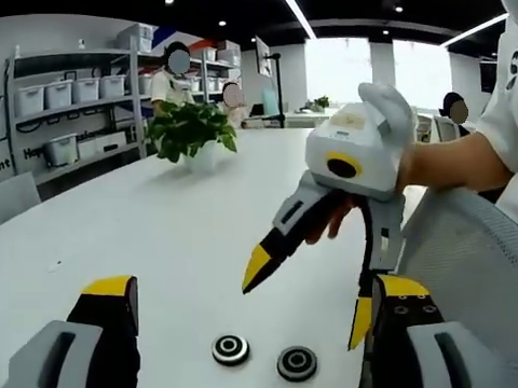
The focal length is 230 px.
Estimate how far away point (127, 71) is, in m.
2.128
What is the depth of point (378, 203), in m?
0.169
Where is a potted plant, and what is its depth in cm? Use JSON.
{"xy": [188, 130], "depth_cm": 79.4}
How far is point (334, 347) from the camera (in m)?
0.202
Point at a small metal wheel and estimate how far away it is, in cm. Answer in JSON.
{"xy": [296, 364], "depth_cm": 17.3}
